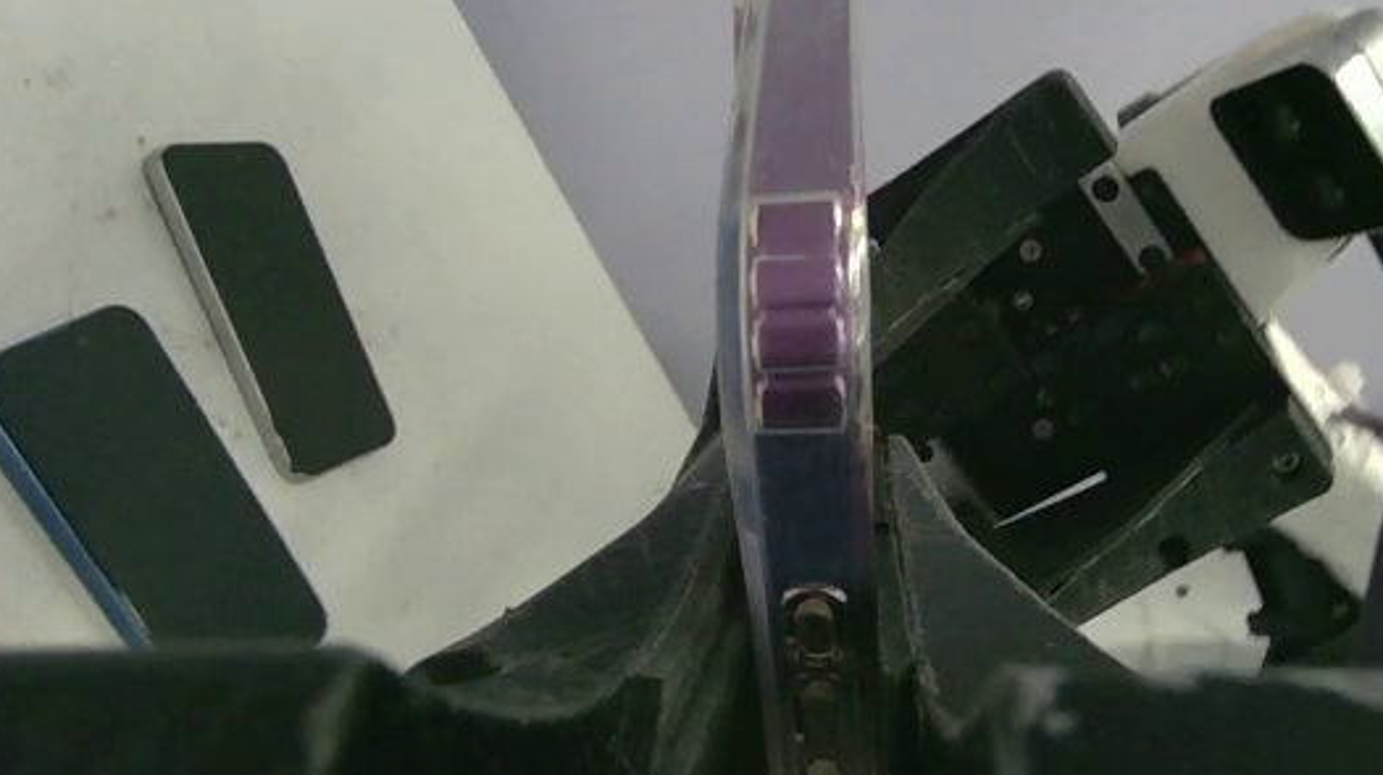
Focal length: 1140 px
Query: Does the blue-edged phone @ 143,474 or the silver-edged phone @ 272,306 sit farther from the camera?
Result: the silver-edged phone
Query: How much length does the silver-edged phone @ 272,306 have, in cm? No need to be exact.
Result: approx. 15 centimeters
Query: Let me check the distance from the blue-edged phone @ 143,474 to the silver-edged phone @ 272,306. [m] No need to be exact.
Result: approx. 0.10 meters
